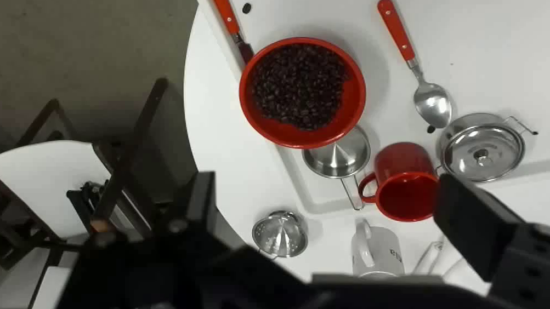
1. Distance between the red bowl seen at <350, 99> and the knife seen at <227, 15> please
Approximately 20 cm.
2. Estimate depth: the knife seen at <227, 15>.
Roughly 52 cm.
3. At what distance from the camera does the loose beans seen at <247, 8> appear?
I'd say 52 cm.
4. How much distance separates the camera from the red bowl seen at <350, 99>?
55 cm, roughly.
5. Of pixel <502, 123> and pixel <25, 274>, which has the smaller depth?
Pixel <502, 123> is the nearer one.
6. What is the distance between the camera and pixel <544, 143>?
Pixel <544, 143> sits about 60 cm away.
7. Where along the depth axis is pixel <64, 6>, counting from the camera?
131 cm, roughly.
